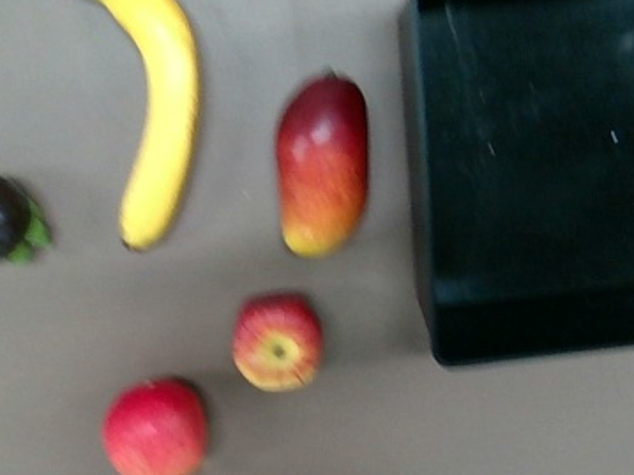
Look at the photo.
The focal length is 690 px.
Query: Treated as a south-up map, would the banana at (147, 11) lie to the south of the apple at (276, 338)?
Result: Yes
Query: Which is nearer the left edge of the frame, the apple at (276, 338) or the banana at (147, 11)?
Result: The banana
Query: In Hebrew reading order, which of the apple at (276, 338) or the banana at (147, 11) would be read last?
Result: The banana
